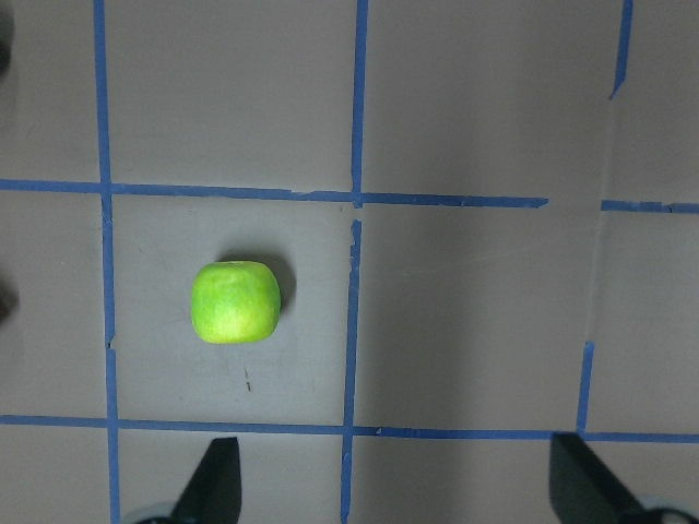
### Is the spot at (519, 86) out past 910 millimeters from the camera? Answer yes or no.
no

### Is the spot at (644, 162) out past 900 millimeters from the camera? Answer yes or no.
no

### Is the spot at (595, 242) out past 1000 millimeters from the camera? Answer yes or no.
no

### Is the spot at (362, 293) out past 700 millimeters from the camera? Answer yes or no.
no

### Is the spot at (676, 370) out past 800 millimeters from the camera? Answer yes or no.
no

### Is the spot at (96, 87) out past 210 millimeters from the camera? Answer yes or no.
yes

